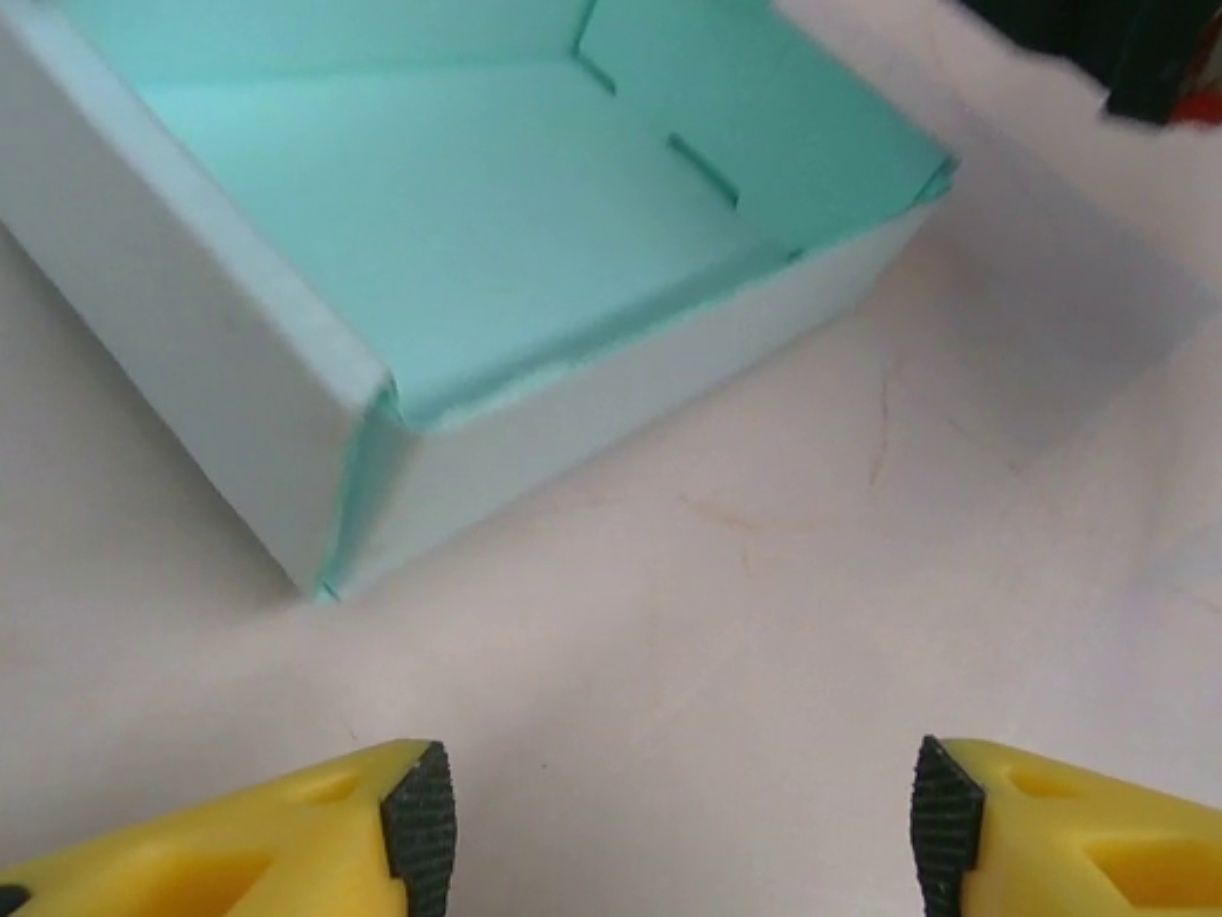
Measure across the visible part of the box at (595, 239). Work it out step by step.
Physical span ≈ 16.7 cm
Edges: (17, 239), (908, 239)
Span in pixels = 908 - 17 = 891 px
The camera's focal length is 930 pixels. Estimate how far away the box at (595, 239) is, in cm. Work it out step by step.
Depth = focal length · physical span / span in pixels = 930 · 16.7 / 891 = 17.4 cm
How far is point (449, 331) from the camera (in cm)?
17.1
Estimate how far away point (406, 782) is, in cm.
8.1
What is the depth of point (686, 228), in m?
0.22
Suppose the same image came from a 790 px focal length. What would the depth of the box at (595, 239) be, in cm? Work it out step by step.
Depth = focal length · physical span / span in pixels = 790 · 16.7 / 891 = 14.8 cm
